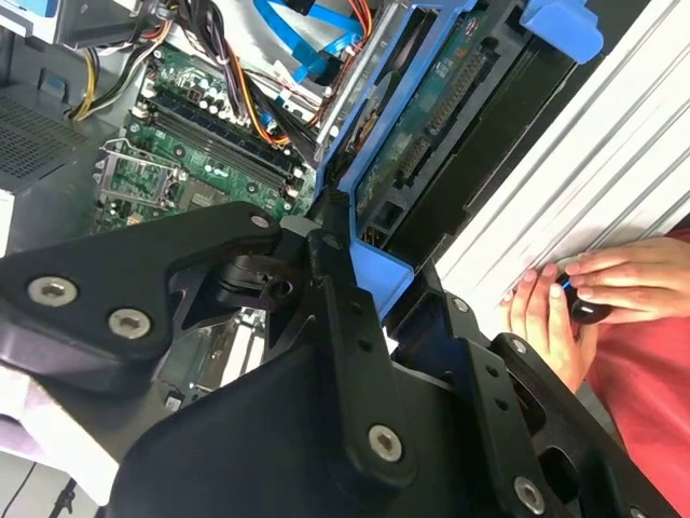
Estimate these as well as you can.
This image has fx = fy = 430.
Operator: What is the distance between the camera and the spot at (553, 368)? No need to be exact.
Robot: roughly 48 centimetres
Operator: What is the distance between the spot at (452, 435) and the spot at (323, 142), measured point to point? No need to be exact.
Robot: roughly 21 centimetres
Operator: Tell me if the spot at (452, 435) is farther away than the spot at (667, 55). Write 1 for yes and 0 for no.
Robot: 0
Operator: If I'm looking through this camera, how far away is the spot at (323, 142)? No need to be exact.
Robot: roughly 26 centimetres
Operator: Camera distance of the spot at (333, 404)? No need to be exact.
Robot: roughly 7 centimetres
